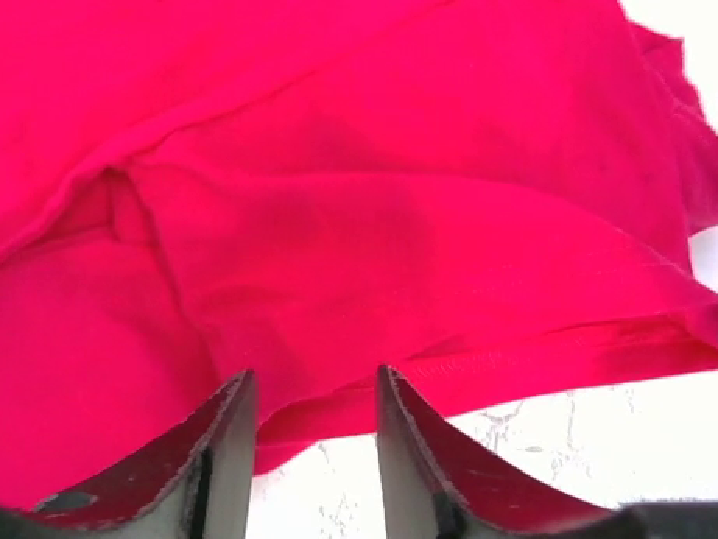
Query: depth from camera for the spot at (x=133, y=295)
a. 42 centimetres
b. 92 centimetres
c. 19 centimetres
Result: c
Query: Is distance camera to the spot at (x=75, y=27) smaller than 10 centimetres?
a. No
b. Yes
Result: a
Query: Guess how far the spot at (x=496, y=232) is from the lens.
a. 7 centimetres
b. 4 centimetres
c. 12 centimetres
d. 22 centimetres
Result: d
Query: The spot at (x=257, y=499) nearer to the lens than the spot at (x=617, y=21)?
a. Yes
b. No
Result: a
Query: From the camera, how far is the spot at (x=221, y=195)?
a. 11 centimetres
b. 4 centimetres
c. 20 centimetres
d. 6 centimetres
Result: c
Query: Could you estimate how far the spot at (x=323, y=525) is from the camera?
a. 11 centimetres
b. 6 centimetres
c. 21 centimetres
Result: c
Query: So how far is the spot at (x=323, y=525) from the spot at (x=617, y=21)?
a. 23 centimetres
b. 55 centimetres
c. 35 centimetres
Result: a
Query: So how far is the spot at (x=221, y=195) from the spot at (x=75, y=27)?
a. 8 centimetres
b. 16 centimetres
c. 4 centimetres
Result: a
